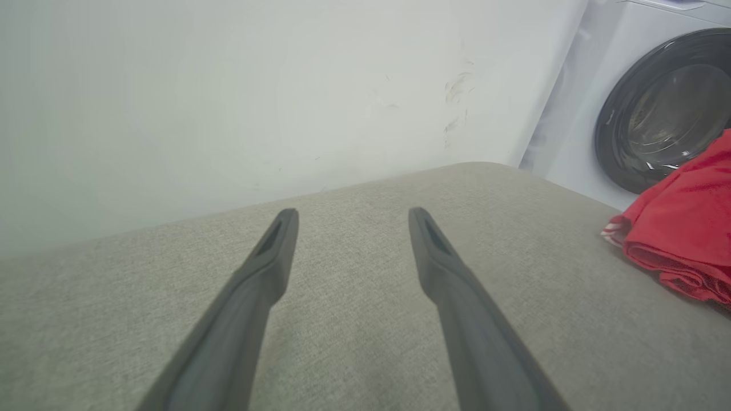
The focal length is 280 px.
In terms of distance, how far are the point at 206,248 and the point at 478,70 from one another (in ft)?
2.201

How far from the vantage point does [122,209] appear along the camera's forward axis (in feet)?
1.152

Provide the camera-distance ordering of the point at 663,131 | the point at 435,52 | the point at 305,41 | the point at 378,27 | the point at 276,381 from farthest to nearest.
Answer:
the point at 663,131
the point at 435,52
the point at 378,27
the point at 305,41
the point at 276,381

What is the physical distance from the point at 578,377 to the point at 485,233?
14.8 cm

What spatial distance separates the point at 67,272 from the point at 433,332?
259mm

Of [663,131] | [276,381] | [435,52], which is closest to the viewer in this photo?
[276,381]

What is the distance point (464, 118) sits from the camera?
0.700 metres

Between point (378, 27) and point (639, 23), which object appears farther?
point (639, 23)

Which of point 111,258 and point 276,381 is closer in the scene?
point 276,381

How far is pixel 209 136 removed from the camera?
0.380 meters

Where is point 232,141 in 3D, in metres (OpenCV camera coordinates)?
(-0.190, -0.078, 0.401)

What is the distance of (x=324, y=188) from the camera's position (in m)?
0.539

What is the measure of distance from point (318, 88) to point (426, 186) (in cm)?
23.3

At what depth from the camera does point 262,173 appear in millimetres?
451

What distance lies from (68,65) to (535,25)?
0.896 metres

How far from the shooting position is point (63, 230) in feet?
1.054

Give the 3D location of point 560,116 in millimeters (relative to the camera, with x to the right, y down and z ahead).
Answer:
(626, -253, 879)

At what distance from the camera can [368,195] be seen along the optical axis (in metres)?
0.346

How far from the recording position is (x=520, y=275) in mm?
234

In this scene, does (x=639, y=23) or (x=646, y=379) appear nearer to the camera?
(x=646, y=379)

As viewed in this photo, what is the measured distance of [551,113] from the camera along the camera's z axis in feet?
2.938

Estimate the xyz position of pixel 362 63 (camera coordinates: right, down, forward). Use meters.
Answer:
(-0.002, -0.225, 0.477)

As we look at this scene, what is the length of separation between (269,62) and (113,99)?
0.188m
